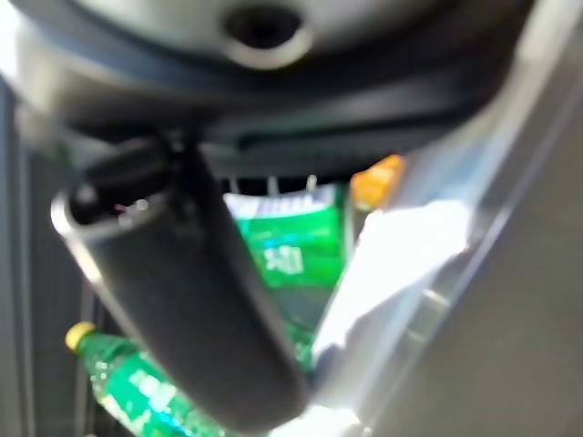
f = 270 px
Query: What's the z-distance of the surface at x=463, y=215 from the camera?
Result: Around 9.4 cm
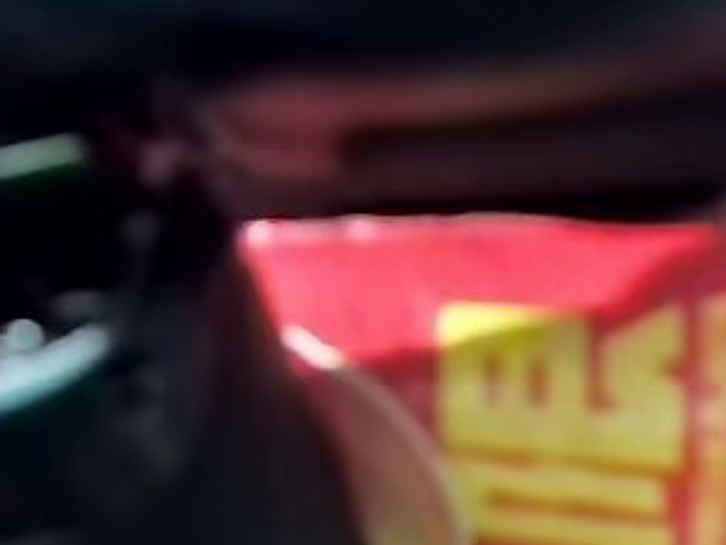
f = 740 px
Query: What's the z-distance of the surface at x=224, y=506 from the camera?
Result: Around 6.2 cm
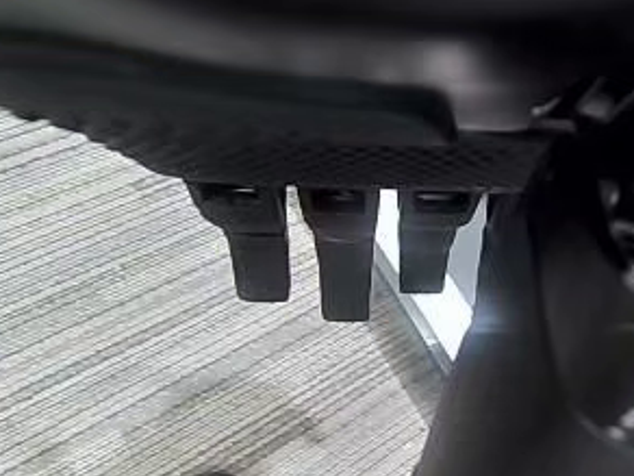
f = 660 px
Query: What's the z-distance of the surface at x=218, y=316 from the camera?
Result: Around 63.5 cm
